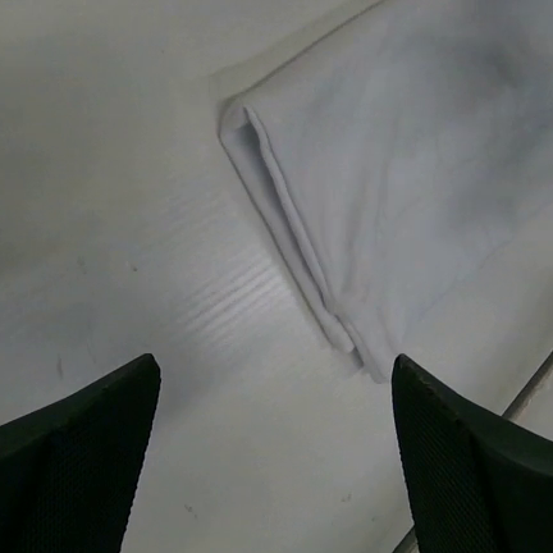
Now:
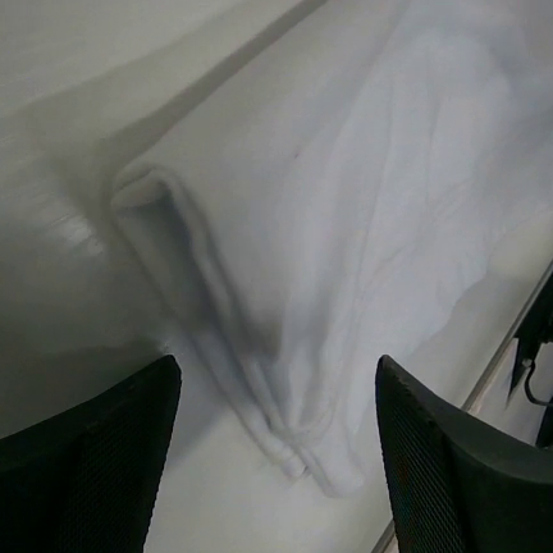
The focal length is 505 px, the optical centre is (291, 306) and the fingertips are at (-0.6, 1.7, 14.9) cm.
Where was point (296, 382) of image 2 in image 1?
[337, 265]
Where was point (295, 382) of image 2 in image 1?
[334, 261]
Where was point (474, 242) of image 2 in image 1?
[499, 212]
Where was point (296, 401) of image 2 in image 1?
[338, 278]
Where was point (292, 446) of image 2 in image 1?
[340, 319]
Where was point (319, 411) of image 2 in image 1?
[354, 285]
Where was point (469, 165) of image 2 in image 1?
[482, 147]
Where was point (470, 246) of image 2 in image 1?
[496, 215]
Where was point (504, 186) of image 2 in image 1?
[523, 166]
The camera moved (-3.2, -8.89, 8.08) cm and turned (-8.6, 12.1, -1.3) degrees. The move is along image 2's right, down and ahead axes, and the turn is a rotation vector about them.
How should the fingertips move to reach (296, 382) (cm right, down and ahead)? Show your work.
Match in image 1: (337, 265)
Lens distortion: small
Without the rotation = (337, 265) rotated by (8.6, -12.1, 1.3) degrees = (231, 187)
Parallax in y = 187 - 382 = -195 px
Pixels from centre = 187 - 306 = -119 px
Depth = (focal length * move down - pixels from centre * move ahead) / parallax = (505 * (-8.89) - (-119) * 8.08) / (-195) = (-4489.45 - (-961.52)) / (-195) = -3527.93 / (-195) = 18.1 cm
Right of the camera = (x - centre x) * depth / focal length = (296 - 291) * 18.1 / 505 = 0.2 cm
Down from the camera = (y - centre y) * depth / focal length = (382 - 306) * 18.1 / 505 = 2.7 cm
From the fingertips = (right, down, depth) - fingertips = (0.2, 2.7, 18.1) - (-0.6, 1.7, 14.9) = (0.8, 1.0, 3.2) cm
Between the fingers? no
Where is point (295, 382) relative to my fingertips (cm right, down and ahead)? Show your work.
Match in image 1: (334, 261)
Lens distortion: small
Without the rotation = (334, 261) rotated by (8.6, -12.1, 1.3) degrees = (228, 182)
Parallax in y = 182 - 382 = -200 px
Pixels from centre = 182 - 306 = -124 px
Depth = (focal length * move down - pixels from centre * move ahead) / parallax = (505 * (-8.89) - (-124) * 8.08) / (-200) = (-4489.45 - (-1001.92)) / (-200) = -3487.53 / (-200) = 17.4 cm
Right of the camera = (x - centre x) * depth / focal length = (295 - 291) * 17.4 / 505 = 0.1 cm
Down from the camera = (y - centre y) * depth / focal length = (382 - 306) * 17.4 / 505 = 2.6 cm
From the fingertips = (right, down, depth) - fingertips = (0.1, 2.6, 17.4) - (-0.6, 1.7, 14.9) = (0.7, 0.9, 2.5) cm
Between the fingers? no
